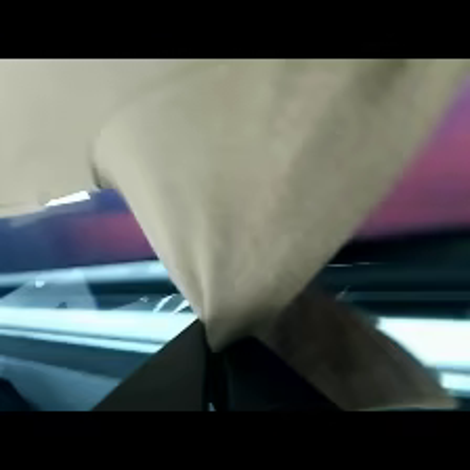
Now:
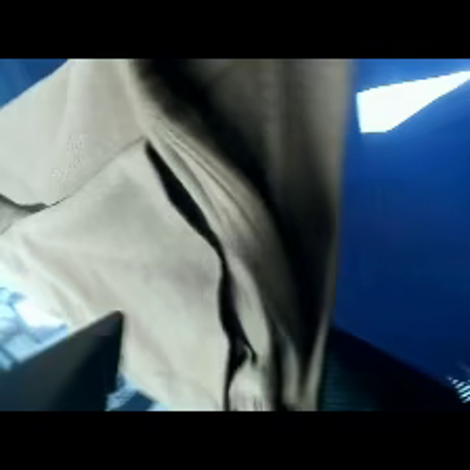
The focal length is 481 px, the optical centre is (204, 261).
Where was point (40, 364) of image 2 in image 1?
on the gripper
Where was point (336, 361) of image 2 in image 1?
on the gripper
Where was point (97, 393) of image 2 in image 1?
on the gripper
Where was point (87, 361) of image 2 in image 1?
on the gripper
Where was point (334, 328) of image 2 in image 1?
on the gripper
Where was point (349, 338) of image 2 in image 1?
on the gripper
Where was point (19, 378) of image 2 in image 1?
on the gripper
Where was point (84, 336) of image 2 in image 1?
on the gripper
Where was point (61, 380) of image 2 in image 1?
on the gripper
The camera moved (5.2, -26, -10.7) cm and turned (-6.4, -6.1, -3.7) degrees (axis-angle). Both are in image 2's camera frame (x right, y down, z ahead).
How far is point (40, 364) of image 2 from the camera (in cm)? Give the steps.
Match in image 1: it moves with the camera, so can't triangulate
Estimated depth ≈ 12.1 cm
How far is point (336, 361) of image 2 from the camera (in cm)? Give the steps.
Match in image 1: it moves with the camera, so can't triangulate
Estimated depth ≈ 13.7 cm
